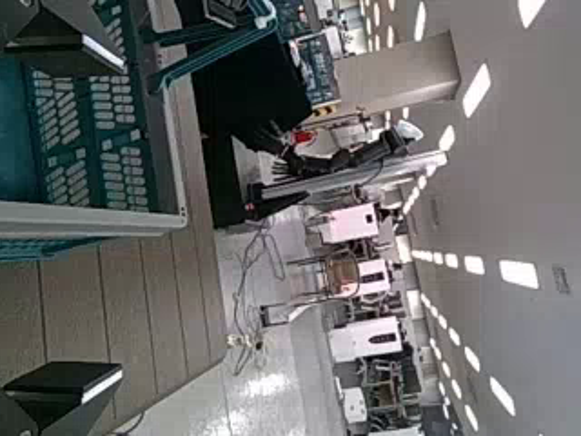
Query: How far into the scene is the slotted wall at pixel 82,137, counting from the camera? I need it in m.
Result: Roughly 0.404 meters
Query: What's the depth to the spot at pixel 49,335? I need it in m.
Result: Roughly 0.418 meters
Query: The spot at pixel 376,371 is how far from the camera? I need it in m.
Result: Roughly 7.021 meters
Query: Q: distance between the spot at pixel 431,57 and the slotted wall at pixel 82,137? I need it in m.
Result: Roughly 5.021 meters
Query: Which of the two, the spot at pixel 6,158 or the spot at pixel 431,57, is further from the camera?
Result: The spot at pixel 431,57
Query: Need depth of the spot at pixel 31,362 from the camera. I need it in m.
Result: Roughly 0.395 meters
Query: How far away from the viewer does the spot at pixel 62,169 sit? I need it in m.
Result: Roughly 0.415 meters
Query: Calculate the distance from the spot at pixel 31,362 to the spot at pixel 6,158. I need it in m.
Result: Roughly 0.202 meters
